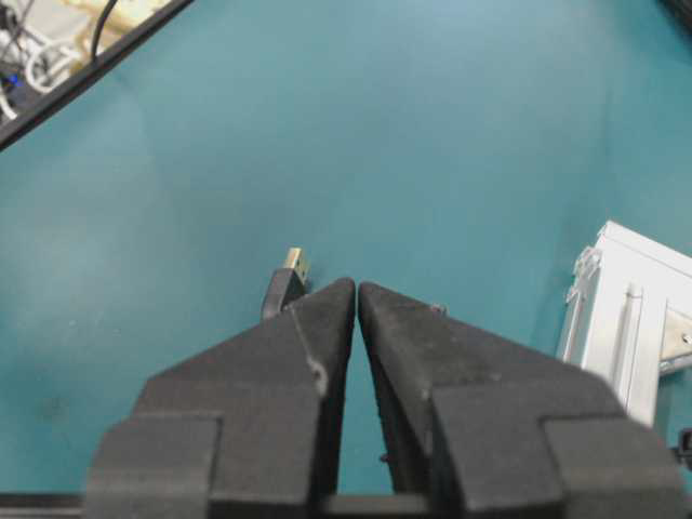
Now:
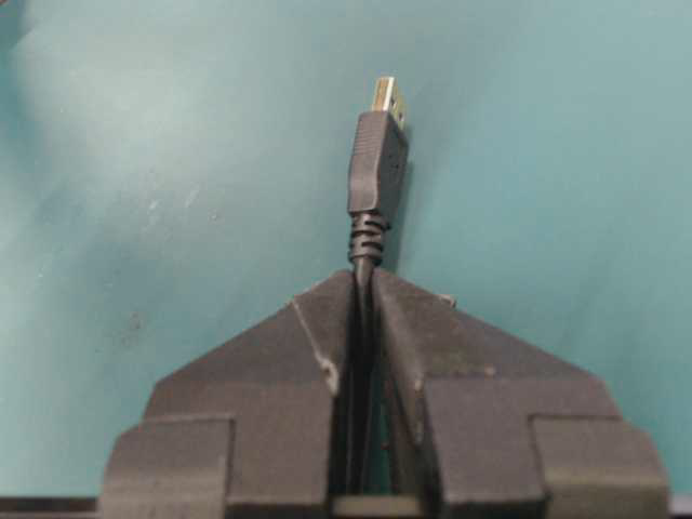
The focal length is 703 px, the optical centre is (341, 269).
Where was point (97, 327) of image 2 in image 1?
[103, 433]
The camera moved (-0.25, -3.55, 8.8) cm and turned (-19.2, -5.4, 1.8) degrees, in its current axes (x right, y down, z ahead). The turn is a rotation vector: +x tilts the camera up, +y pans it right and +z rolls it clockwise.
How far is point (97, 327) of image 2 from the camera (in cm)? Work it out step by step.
Same point in image 1: (103, 433)
Lens distortion: small
Without the rotation = (103, 433) rotated by (19.2, 5.4, -1.8) degrees = (181, 199)
Disparity in y = 199 - 327 = -128 px
Pixels from centre = 199 - 269 = -70 px
Depth = (focal length * move down - pixels from centre * move ahead) / disparity = (703 * (-3.55) - (-70) * 8.8) / (-128) = (-2495.65 - (-616)) / (-128) = -1879.65 / (-128) = 14.7 cm
